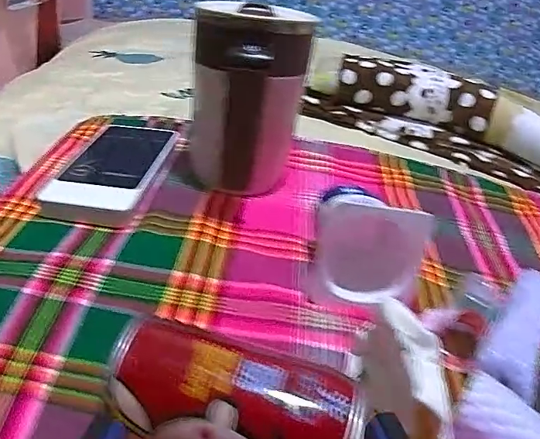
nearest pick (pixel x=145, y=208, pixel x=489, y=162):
pixel x=145, y=208
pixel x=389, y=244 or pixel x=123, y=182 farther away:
pixel x=123, y=182
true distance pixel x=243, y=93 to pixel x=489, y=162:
57.1 centimeters
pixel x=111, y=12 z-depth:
133.2 centimeters
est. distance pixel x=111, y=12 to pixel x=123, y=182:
124.6 centimeters
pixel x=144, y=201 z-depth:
32.8 centimeters
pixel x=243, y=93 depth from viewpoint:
27.6 centimeters
